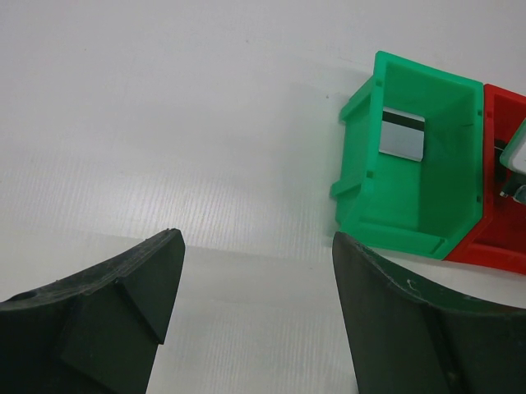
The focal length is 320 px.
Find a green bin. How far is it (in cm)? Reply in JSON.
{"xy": [400, 204], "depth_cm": 35.8}
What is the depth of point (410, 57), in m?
0.401
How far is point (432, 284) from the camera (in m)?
0.085
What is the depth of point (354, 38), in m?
0.390
